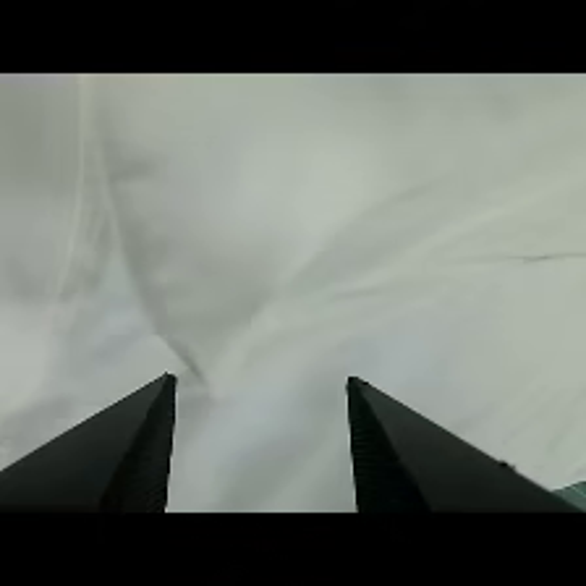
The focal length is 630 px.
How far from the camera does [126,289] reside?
0.188 meters

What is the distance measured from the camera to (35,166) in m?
0.156

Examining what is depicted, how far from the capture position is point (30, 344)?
0.608 feet

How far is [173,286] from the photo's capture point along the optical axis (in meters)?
0.197

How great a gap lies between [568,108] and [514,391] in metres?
0.169

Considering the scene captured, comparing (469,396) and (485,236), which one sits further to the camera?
(469,396)

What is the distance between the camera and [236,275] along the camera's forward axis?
0.671 feet

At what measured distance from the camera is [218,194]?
18.5cm

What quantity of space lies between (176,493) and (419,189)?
0.155 metres

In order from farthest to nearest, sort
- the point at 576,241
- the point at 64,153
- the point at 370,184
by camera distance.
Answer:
the point at 576,241 > the point at 370,184 > the point at 64,153

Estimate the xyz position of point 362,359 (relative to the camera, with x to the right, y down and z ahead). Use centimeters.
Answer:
(3.8, 2.4, 26.5)

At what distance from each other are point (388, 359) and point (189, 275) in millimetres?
113

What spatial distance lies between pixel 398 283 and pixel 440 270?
0.82 inches

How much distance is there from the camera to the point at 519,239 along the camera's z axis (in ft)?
0.869

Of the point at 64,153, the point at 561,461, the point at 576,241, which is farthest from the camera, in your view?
the point at 561,461

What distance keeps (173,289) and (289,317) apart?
0.049 metres

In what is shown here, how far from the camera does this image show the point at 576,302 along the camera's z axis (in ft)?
1.051

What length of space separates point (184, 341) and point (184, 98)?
83mm

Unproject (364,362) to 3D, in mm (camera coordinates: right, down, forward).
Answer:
(39, 25, 267)

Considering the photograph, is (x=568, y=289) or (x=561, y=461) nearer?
(x=568, y=289)

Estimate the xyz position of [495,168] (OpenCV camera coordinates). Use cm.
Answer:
(8.3, -5.0, 23.3)

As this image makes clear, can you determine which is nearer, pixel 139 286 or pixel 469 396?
pixel 139 286

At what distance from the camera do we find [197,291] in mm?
202
